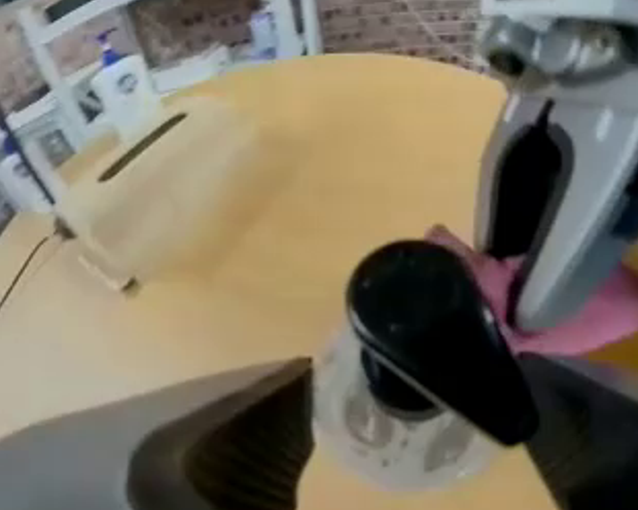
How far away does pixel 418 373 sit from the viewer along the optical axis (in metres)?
0.07

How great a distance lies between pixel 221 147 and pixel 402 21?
1333mm

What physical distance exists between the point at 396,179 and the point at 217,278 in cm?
20.4

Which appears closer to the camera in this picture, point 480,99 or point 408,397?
point 408,397

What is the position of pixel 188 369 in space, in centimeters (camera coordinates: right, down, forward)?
(-10.5, 9.0, 24.7)

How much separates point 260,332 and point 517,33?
0.831ft

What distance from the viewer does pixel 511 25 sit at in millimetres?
88

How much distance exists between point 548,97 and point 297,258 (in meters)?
0.23

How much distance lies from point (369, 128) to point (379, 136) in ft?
0.08

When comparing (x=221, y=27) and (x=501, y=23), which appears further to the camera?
(x=221, y=27)

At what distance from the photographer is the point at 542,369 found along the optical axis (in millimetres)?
77

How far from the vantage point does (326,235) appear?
0.960 ft

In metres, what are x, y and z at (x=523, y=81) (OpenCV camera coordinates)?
(0.089, -0.078, 0.104)

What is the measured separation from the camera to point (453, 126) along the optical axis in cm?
35.0

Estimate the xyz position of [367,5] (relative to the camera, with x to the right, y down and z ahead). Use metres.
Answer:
(0.160, -1.127, 1.125)

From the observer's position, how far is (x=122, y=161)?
0.32m

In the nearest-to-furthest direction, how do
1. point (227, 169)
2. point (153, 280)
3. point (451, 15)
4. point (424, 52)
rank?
point (153, 280) → point (227, 169) → point (451, 15) → point (424, 52)

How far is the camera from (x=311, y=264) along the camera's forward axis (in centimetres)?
27.7

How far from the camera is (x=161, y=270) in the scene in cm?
31.8

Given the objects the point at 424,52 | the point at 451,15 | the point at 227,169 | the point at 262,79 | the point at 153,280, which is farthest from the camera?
the point at 424,52

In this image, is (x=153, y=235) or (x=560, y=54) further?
(x=153, y=235)

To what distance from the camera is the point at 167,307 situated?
0.29 meters

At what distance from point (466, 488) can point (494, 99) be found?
0.47 meters
